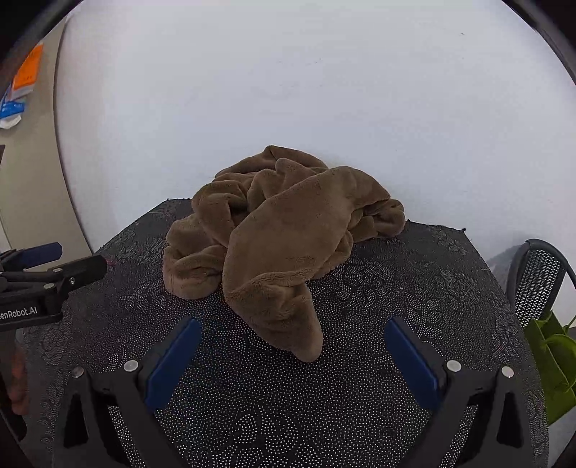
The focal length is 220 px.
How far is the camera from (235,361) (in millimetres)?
188

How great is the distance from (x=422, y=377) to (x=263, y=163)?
351mm

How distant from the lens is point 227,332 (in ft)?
0.71

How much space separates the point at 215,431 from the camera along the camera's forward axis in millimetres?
128

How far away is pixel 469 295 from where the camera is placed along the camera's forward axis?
252 millimetres

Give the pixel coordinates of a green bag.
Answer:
[554, 364]

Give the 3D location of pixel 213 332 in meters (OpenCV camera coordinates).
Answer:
(-0.081, 0.088, 0.214)

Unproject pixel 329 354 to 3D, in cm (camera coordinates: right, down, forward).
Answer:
(3.8, 10.2, 19.7)

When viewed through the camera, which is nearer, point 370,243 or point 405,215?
point 370,243

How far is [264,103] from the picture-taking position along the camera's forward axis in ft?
1.35

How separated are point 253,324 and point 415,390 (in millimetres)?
157

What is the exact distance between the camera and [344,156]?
0.45 m

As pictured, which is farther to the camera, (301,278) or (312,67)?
(312,67)

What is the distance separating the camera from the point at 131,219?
2.215 ft

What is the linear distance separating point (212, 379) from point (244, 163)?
0.32 metres

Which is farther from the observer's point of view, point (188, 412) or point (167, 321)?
point (167, 321)

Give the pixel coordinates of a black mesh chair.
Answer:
(536, 281)

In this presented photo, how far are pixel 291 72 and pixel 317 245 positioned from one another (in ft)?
1.26

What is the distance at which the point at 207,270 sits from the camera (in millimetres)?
254
